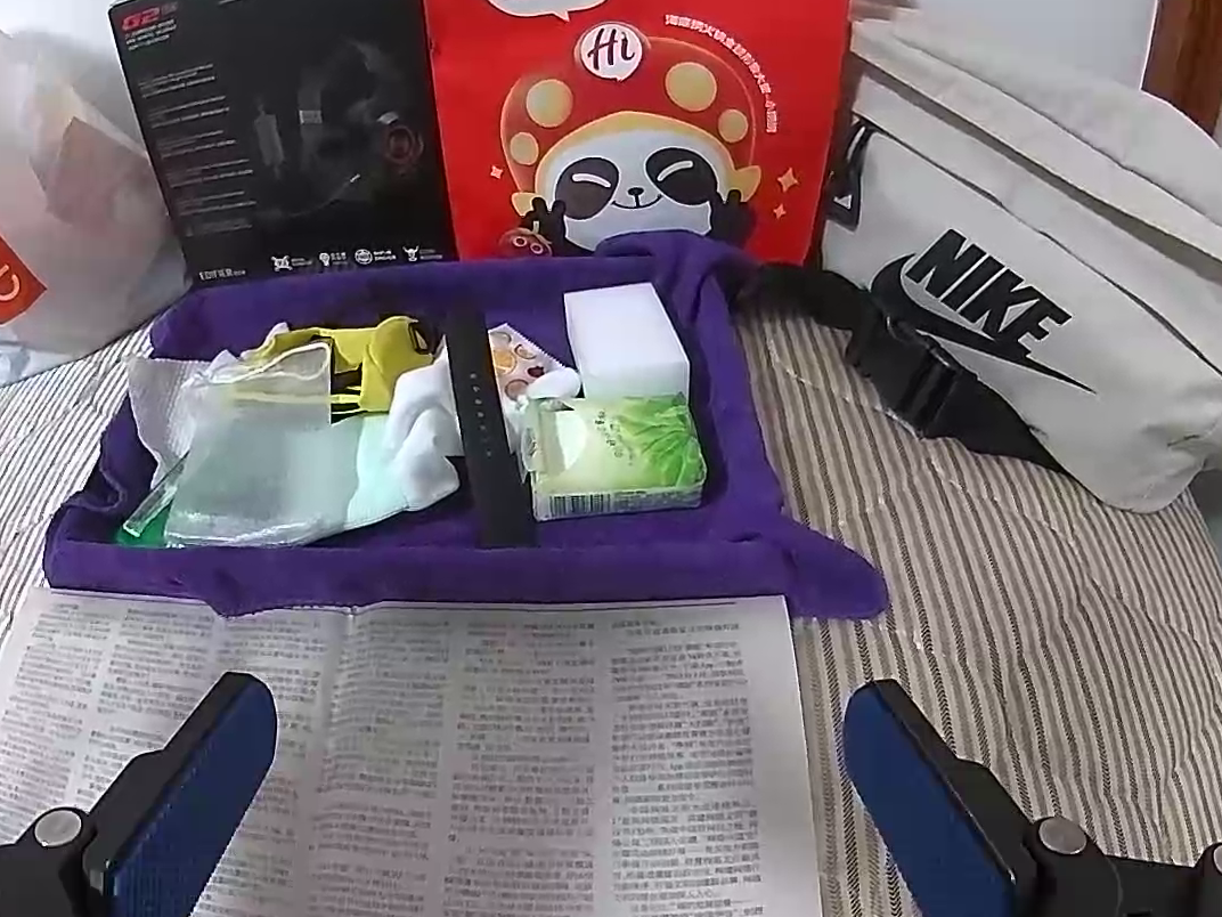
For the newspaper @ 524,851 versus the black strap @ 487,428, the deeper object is the black strap.
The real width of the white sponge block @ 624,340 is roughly 5.3 cm.
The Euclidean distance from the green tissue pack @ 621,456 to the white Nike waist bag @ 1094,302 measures 24.6 cm.
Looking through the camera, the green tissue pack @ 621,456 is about 29.6 cm away.
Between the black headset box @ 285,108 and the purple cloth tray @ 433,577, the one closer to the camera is the purple cloth tray.
